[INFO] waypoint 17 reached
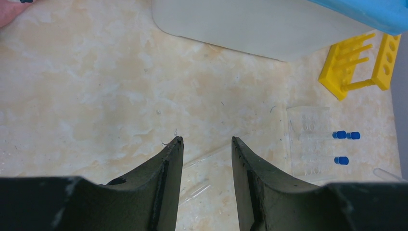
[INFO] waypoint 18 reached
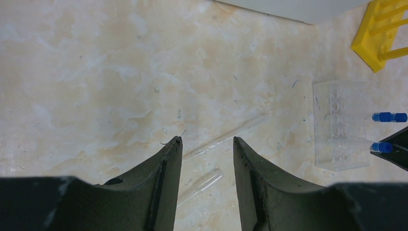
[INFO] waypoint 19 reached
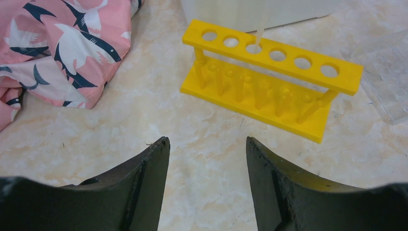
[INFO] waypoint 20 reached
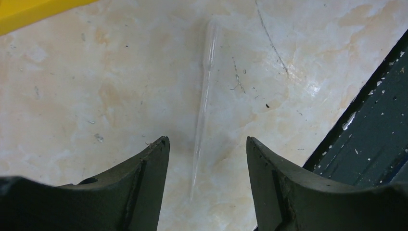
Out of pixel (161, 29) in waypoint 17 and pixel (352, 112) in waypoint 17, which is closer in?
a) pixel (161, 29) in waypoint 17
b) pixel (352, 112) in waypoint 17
a
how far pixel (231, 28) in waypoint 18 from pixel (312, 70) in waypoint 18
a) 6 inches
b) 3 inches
a
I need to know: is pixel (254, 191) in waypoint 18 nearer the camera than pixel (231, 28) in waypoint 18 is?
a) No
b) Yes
b
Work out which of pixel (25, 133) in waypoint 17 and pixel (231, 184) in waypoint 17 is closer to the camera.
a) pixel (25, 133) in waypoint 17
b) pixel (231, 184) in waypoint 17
a
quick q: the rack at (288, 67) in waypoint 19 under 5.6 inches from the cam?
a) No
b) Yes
a
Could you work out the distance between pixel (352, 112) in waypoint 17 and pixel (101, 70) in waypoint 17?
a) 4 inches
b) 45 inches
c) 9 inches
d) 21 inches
d
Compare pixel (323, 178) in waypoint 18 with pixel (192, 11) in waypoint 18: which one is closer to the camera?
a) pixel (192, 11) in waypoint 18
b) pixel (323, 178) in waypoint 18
a
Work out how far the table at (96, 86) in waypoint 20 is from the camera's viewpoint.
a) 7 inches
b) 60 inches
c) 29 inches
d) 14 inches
a
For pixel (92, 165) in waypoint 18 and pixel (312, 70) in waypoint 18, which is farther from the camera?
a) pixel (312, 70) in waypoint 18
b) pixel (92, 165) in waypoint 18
a
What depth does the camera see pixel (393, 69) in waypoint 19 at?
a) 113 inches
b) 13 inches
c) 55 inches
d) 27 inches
b
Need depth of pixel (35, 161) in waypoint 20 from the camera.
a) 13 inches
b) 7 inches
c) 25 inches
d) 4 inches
b
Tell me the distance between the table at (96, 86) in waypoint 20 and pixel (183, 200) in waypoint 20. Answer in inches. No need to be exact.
5 inches
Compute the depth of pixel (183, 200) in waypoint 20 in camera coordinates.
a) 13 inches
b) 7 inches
b
